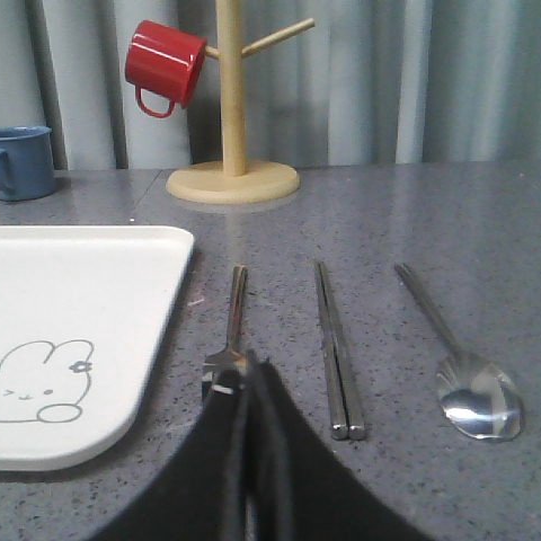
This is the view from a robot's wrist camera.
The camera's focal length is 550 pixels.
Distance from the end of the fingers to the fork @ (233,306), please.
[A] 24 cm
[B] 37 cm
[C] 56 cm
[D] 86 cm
[A] 24 cm
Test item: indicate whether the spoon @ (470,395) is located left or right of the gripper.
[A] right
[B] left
[A] right
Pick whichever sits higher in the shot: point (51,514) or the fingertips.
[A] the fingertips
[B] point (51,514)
[A] the fingertips
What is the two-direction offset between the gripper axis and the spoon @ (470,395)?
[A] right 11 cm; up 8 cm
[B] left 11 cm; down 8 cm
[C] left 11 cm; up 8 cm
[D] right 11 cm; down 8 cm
[D] right 11 cm; down 8 cm
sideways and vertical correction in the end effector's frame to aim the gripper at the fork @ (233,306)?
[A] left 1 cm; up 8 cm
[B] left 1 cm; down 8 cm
[B] left 1 cm; down 8 cm
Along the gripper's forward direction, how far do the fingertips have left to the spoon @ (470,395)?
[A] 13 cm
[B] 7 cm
[A] 13 cm
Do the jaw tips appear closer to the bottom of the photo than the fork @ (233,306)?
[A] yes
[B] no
[A] yes
